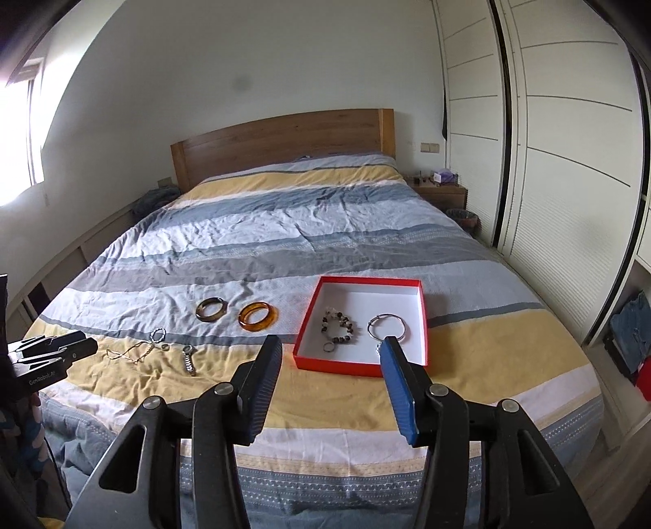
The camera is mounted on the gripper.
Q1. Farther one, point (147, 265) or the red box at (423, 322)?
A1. Seen from the camera, of point (147, 265) and the red box at (423, 322) the further one is point (147, 265).

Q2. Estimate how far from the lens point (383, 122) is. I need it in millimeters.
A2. Relative to the camera, point (383, 122) sits at a depth of 1641 millimeters.

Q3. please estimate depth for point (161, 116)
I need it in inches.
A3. Point (161, 116) is at a depth of 58.3 inches.

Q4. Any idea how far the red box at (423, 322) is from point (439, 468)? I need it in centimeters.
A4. A string stretched from the red box at (423, 322) to point (439, 468) would measure 38.8 centimeters.

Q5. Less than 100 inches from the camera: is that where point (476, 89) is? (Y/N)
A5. Y

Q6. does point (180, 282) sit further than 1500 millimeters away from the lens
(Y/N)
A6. N

